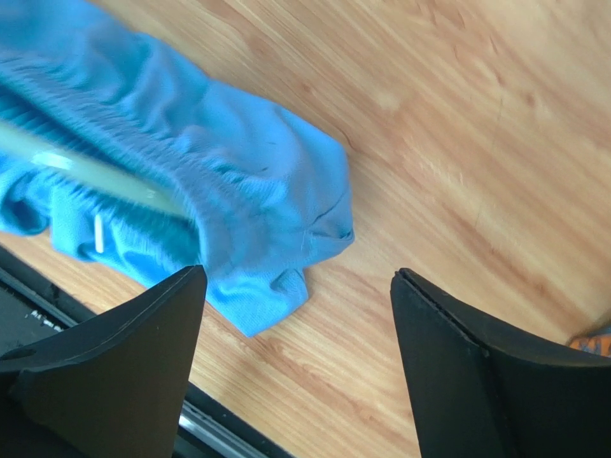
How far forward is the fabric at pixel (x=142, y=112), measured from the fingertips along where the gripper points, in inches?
6.0 in.

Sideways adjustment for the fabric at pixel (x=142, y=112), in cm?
10.4 cm to the left.

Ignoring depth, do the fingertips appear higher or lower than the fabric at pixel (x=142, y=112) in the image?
Lower.

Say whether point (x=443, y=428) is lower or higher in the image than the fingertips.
Lower.

